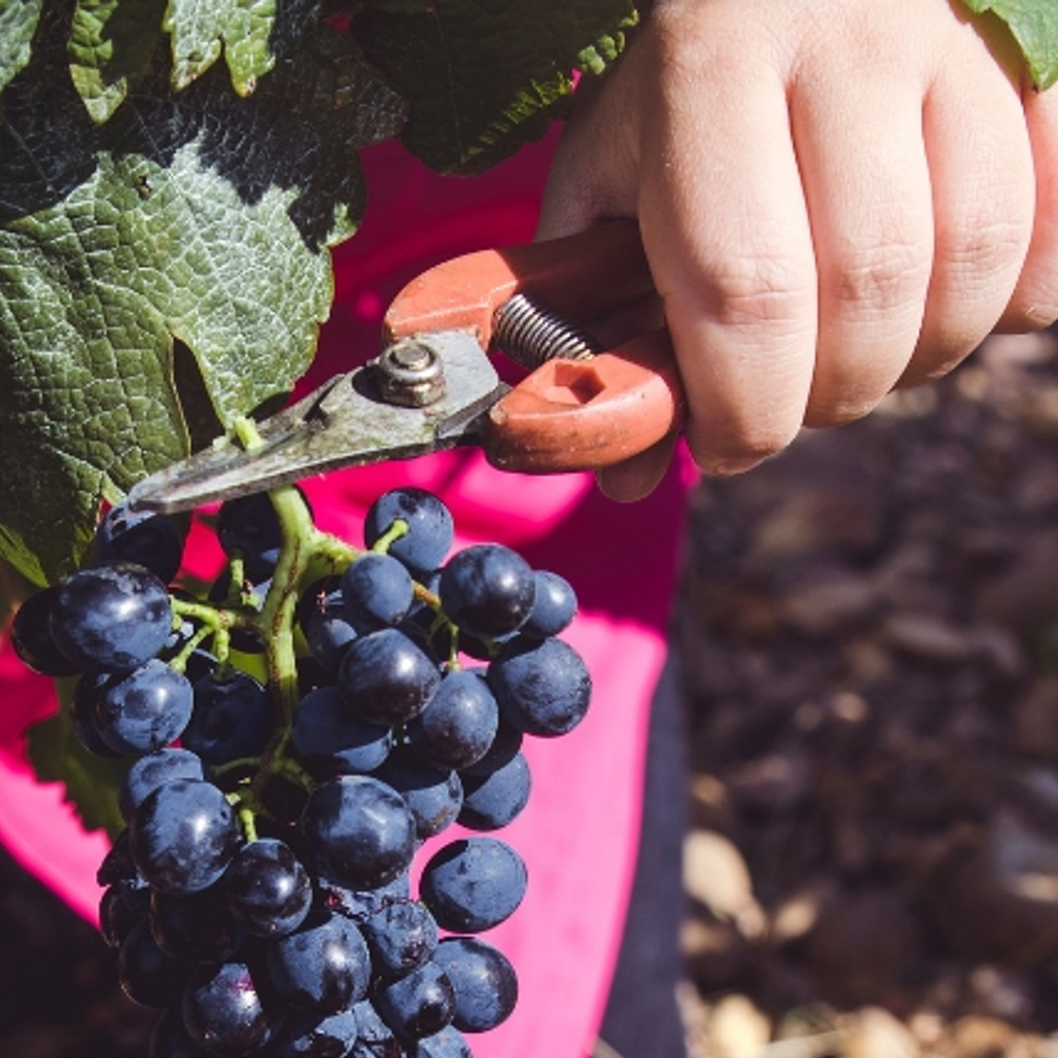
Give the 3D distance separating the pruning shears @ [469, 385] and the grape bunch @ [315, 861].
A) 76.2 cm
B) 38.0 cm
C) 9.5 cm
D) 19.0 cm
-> C
